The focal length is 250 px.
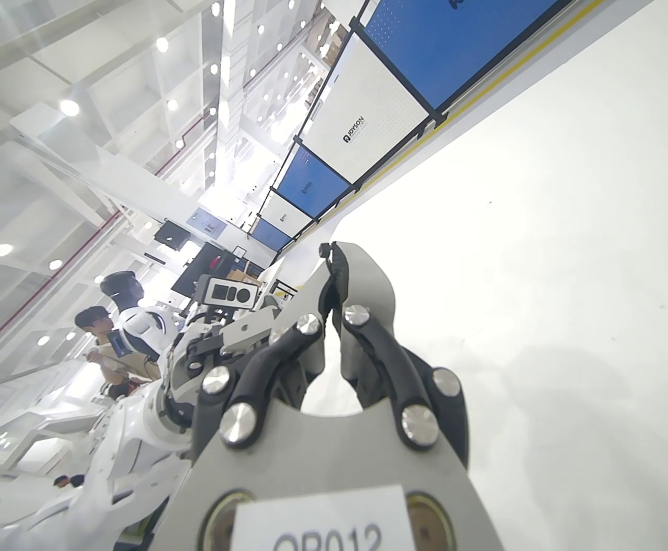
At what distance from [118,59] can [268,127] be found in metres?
3.125

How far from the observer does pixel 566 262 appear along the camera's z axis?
0.193 meters

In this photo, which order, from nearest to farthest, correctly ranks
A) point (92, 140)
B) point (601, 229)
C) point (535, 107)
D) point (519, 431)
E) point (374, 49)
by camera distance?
point (519, 431), point (601, 229), point (535, 107), point (374, 49), point (92, 140)

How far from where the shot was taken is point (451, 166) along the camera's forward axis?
0.417 meters

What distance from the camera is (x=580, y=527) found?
11.6cm

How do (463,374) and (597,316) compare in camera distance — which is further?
(463,374)

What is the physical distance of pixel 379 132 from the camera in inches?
102.25

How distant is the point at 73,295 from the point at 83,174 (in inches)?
130.49

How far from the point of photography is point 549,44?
1.428 m

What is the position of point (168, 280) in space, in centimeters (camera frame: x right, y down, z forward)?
(-417.4, 46.2, 569.4)

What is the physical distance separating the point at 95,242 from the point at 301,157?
244.20 inches

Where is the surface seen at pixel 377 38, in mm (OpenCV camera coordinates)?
(315, -1824, 1923)

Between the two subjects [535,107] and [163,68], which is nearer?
[535,107]

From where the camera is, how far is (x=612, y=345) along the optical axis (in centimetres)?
14.5

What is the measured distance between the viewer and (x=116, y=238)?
6133 millimetres

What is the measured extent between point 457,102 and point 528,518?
2719mm

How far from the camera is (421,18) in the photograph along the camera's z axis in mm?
1729

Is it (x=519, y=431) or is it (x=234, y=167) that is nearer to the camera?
(x=519, y=431)

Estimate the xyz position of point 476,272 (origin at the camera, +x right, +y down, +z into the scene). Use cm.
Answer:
(15.2, 1.2, 25.9)

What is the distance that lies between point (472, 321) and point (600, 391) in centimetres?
9.6

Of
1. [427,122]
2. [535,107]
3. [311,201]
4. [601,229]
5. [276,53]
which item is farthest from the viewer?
[276,53]

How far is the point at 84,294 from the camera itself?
5.967 m
